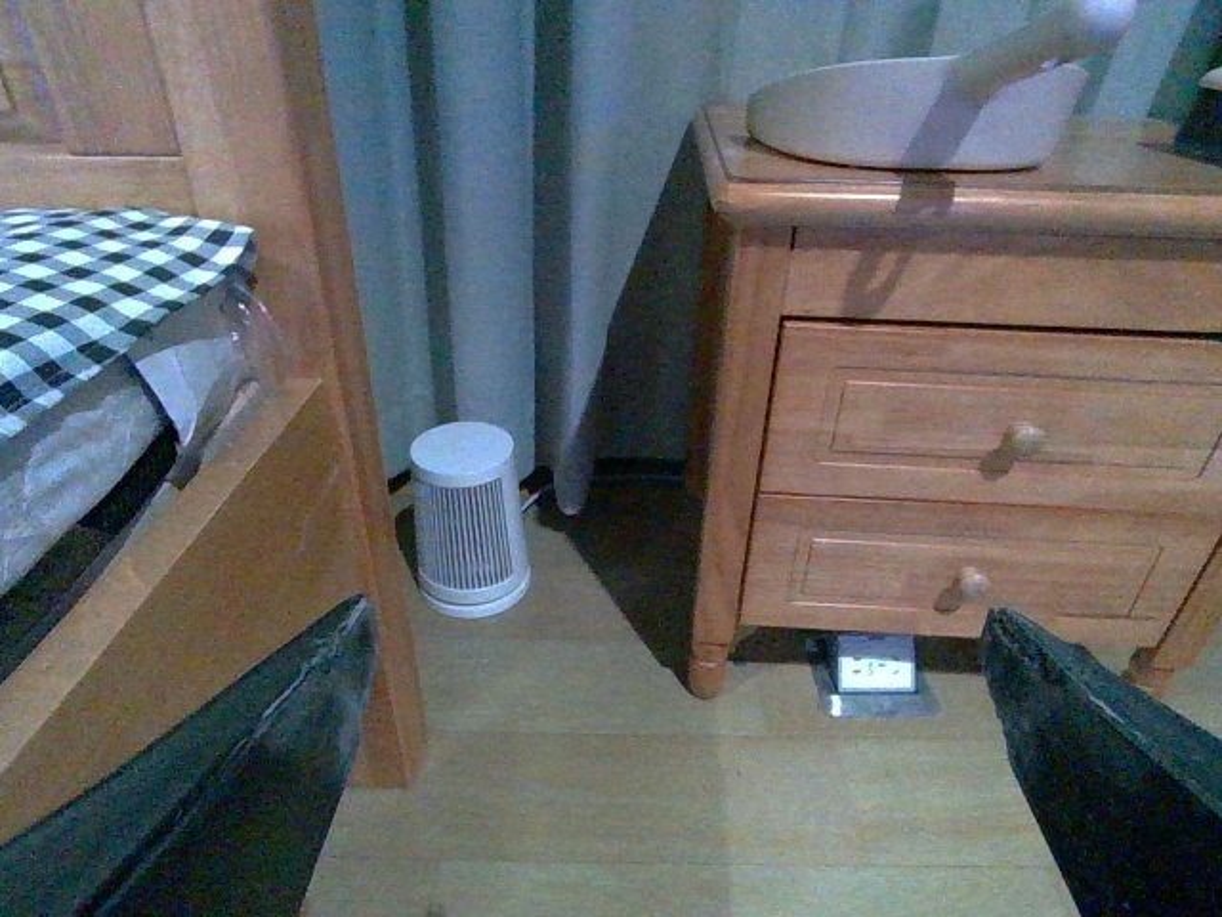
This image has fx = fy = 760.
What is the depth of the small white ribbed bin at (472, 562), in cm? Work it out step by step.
Real size ≈ 22.5 cm
Edge pixels: (454, 423), (480, 616)
Size in pixels = √((480 − 454)² + (616 − 423)²) = 195 px
Depth = focal length × real size / size in pixels = 760 × 22.5 / 195 = 87.7 cm
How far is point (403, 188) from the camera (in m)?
0.815
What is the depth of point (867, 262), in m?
0.521
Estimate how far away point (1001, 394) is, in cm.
56.6
